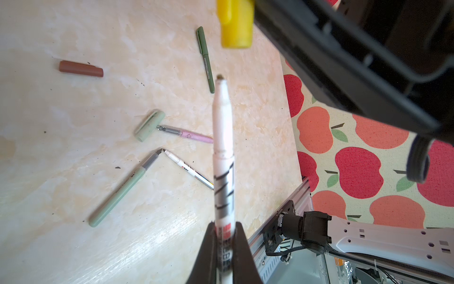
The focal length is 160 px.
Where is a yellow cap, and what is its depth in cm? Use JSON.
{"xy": [235, 11], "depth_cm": 4.8}
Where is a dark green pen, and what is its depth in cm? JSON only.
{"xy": [201, 34], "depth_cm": 34.9}
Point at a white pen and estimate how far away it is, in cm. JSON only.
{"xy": [223, 124], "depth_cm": 6.8}
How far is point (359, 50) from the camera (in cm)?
4.9
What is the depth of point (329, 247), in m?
0.384
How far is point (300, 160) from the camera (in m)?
0.741
